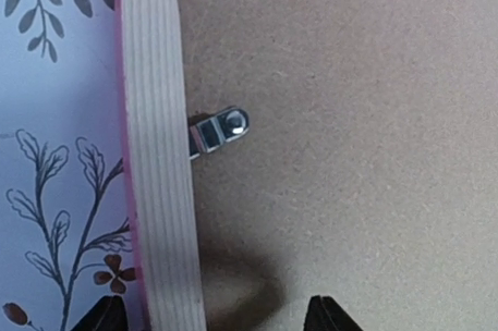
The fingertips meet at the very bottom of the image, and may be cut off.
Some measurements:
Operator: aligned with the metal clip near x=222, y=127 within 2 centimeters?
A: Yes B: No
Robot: B: No
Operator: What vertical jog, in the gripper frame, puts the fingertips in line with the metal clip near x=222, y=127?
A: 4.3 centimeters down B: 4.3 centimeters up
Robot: B: 4.3 centimeters up
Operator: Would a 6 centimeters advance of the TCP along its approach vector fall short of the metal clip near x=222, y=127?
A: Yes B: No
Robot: B: No
